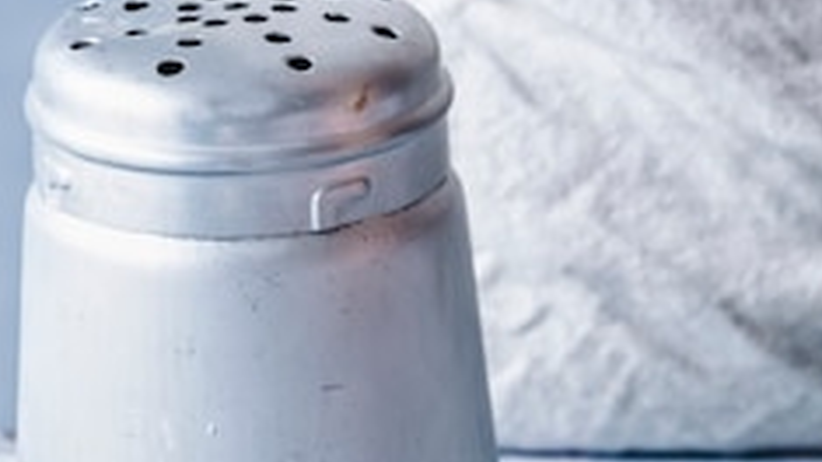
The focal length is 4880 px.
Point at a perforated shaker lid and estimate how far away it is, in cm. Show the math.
Location: (239, 106)
Endpoints: (26, 110), (445, 99)
Span in the image = √((445 − 26)² + (110 − 99)²) = 419 px
Physical span ≈ 8.0 cm
Depth = focal length × physical span ÷ span in the image = 4880 × 8.0 ÷ 419 = 93.2 cm
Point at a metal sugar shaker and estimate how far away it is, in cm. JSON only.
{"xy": [260, 365], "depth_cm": 93.6}
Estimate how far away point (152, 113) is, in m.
0.916
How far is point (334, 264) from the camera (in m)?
0.935
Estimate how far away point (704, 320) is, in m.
1.161
